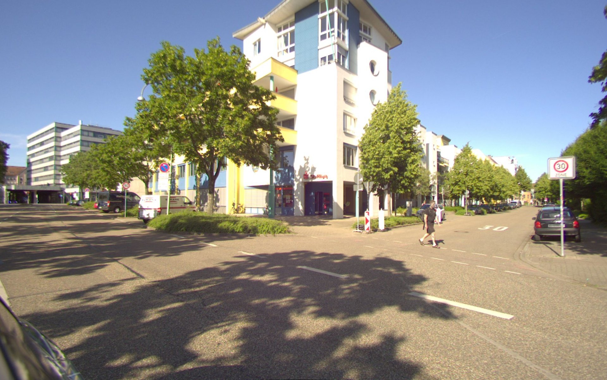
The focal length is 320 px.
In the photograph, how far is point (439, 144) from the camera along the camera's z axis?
6663 cm

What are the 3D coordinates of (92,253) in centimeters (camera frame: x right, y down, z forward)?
(-607, 184, 926)

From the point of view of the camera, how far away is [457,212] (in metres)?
51.7

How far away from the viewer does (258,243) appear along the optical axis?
1235cm

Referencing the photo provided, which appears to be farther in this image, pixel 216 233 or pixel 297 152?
pixel 297 152

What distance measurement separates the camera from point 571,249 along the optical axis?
10970 millimetres

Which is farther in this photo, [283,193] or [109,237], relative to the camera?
[283,193]

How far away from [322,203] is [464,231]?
14.9 meters

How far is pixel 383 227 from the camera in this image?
713 inches

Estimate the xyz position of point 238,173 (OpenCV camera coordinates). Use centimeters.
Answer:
(-616, -159, 3233)

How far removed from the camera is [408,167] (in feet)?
70.3

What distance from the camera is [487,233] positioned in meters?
17.3

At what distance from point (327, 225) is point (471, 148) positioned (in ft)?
104

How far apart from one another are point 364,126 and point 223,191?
15.5 m

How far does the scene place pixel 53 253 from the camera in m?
9.30

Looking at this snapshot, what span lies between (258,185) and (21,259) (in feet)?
73.7

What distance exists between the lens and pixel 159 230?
16472 millimetres

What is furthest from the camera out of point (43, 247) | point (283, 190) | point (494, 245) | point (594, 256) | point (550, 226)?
point (283, 190)

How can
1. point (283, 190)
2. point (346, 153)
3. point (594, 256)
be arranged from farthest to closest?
point (283, 190)
point (346, 153)
point (594, 256)

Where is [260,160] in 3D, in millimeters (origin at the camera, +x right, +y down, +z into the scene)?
(-2111, -1527, 17535)

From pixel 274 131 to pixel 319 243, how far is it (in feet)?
26.8

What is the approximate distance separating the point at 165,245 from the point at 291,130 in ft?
60.8
